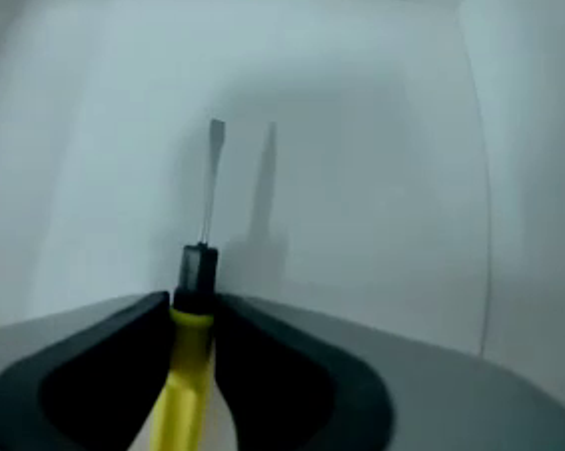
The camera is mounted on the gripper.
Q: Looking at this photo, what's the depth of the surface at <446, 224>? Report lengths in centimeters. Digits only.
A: 12.2
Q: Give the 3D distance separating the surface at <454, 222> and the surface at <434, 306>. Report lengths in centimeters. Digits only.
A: 3.4
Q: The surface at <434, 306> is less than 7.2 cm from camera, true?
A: No
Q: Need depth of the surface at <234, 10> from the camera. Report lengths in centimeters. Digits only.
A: 11.0
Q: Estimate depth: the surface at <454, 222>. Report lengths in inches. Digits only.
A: 4.8
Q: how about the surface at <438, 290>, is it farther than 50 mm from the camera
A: Yes
